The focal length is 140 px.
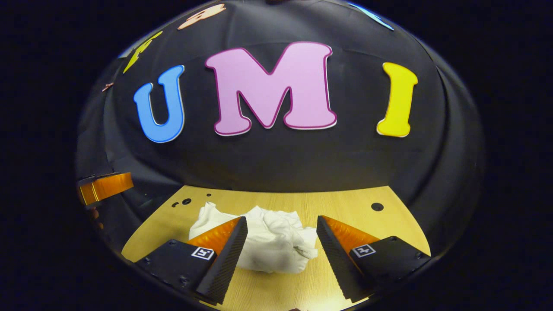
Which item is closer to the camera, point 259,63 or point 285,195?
point 259,63

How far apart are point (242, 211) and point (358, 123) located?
537mm

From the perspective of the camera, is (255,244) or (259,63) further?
(255,244)

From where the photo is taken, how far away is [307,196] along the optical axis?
1.787ft

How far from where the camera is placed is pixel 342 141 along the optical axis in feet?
1.311

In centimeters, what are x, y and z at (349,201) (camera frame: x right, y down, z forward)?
(29.1, 19.0, 48.1)

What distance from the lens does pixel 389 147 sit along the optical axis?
0.393m

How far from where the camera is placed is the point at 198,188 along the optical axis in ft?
2.085

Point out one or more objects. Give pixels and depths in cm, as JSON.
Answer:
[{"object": "wooden counter", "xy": [345, 202], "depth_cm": 47.5}, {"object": "black cloth wall", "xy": [276, 160], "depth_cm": 45.7}]

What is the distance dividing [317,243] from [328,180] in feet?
0.894

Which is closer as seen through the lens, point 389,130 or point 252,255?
point 252,255

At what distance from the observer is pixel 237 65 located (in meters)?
0.276

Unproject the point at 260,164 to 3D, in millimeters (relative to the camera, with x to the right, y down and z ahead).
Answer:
(-59, 19, 473)

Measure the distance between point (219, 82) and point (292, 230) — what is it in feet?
1.707

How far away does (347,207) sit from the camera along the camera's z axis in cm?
45.2

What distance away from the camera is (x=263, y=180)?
528 mm

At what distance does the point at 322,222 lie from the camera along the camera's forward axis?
0.125 metres

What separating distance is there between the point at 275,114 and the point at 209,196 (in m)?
0.506
